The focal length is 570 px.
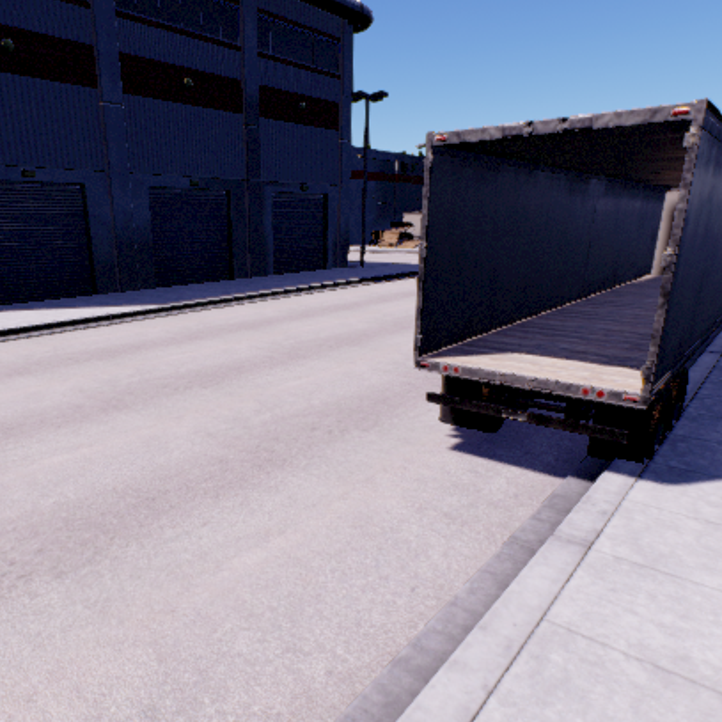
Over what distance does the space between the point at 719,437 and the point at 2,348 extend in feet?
50.0

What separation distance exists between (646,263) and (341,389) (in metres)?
12.6

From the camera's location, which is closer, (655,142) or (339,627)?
(339,627)

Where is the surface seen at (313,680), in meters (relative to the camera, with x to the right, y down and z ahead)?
(-0.34, 2.26, 3.83)

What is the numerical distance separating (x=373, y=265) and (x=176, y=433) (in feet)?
104

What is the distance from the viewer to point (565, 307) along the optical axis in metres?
12.5

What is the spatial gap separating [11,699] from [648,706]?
409 centimetres

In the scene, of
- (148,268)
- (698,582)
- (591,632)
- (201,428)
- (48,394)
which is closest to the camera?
(591,632)

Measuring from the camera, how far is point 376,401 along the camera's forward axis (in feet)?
33.7

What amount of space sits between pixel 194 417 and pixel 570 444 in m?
5.75

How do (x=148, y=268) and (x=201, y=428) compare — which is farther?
(x=148, y=268)

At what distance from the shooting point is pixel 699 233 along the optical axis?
23.2ft

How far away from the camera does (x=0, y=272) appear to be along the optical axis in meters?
19.9

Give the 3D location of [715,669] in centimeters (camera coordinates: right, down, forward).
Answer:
(228, 203, 393)

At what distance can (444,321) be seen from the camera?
830cm

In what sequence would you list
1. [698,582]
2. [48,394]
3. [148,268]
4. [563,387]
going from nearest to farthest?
1. [698,582]
2. [563,387]
3. [48,394]
4. [148,268]

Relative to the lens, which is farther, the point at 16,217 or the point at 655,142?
the point at 16,217

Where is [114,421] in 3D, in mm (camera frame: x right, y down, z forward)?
(-4060, 995, 8786)

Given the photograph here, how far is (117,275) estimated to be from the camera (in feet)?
77.6

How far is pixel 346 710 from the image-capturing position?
11.6ft

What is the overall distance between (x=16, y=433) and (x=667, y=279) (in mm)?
8688

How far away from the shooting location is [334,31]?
3343 centimetres

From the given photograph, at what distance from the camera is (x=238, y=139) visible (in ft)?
93.6
